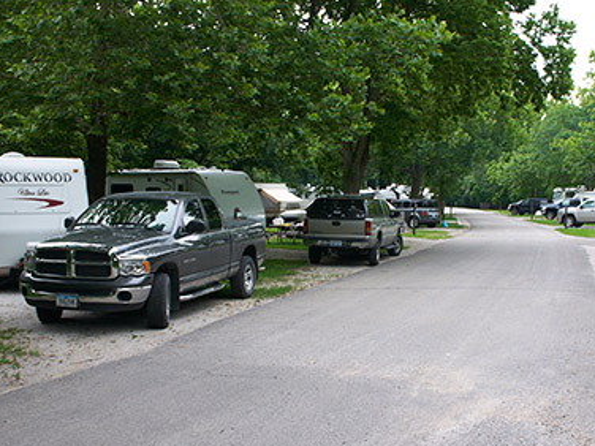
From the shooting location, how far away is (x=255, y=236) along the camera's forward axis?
12526mm

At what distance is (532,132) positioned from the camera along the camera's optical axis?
225 ft

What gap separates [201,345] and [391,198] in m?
39.7

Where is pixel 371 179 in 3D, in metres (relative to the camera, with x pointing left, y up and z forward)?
(-7.18, 4.24, 62.52)

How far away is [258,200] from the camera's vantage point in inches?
777

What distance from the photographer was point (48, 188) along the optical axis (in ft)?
43.6

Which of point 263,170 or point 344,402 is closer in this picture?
point 344,402

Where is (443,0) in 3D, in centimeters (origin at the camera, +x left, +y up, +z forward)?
(-475, 722, 2064)

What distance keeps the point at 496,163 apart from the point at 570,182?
8.92 meters

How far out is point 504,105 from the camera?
24.4 meters

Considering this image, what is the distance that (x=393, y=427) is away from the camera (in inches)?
197

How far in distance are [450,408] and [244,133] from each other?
1045 cm

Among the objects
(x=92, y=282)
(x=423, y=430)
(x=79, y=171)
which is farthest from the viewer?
(x=79, y=171)

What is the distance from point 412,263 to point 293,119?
5669 millimetres

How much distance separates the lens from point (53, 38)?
13.3 m

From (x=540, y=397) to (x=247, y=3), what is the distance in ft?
36.1

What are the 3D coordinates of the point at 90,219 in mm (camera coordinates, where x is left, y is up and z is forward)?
(3212, 64, 10356)

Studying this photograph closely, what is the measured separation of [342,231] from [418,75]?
15.6 feet

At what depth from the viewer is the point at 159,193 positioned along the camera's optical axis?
10.9m

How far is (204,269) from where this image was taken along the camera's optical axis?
10.5 m

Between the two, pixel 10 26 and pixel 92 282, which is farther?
pixel 10 26

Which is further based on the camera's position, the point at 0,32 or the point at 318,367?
the point at 0,32

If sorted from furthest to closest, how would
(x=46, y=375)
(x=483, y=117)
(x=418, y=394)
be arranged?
(x=483, y=117), (x=46, y=375), (x=418, y=394)
